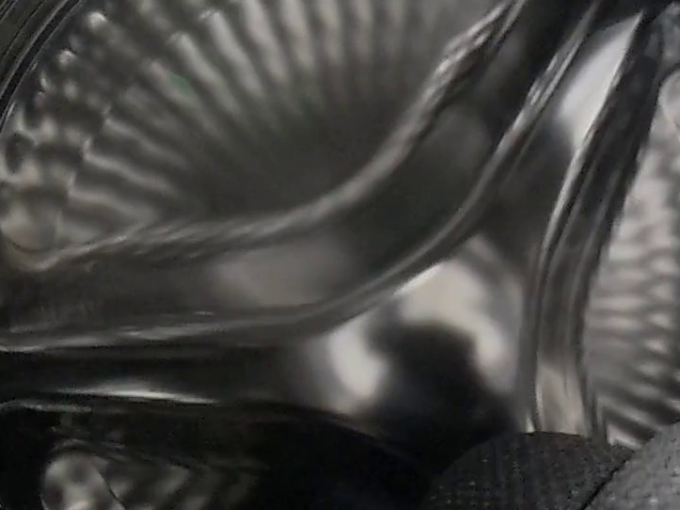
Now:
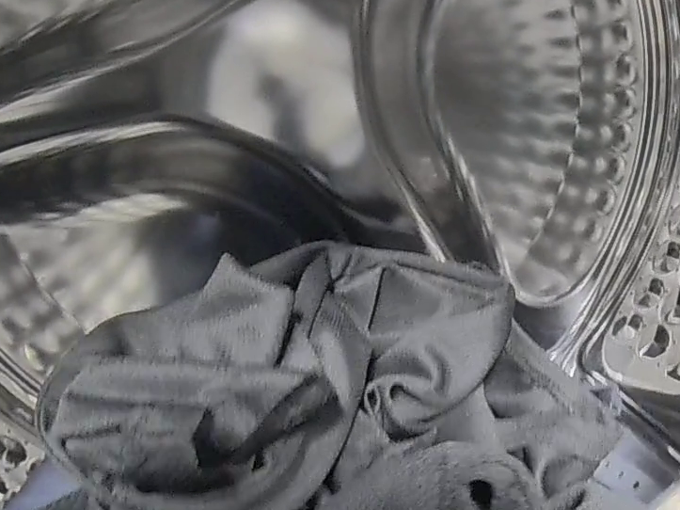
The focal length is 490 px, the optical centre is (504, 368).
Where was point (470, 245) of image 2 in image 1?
hidden
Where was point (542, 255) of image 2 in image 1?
hidden
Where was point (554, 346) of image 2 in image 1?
out of view
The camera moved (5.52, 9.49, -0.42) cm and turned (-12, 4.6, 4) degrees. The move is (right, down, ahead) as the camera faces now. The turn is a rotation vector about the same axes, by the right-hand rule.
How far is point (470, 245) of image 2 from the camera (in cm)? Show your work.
Match in image 1: hidden, so can't triangulate
Depth by eye ~ 28.5 cm
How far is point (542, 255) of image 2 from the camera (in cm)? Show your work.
Match in image 1: hidden, so can't triangulate
Depth by eye ~ 33.2 cm
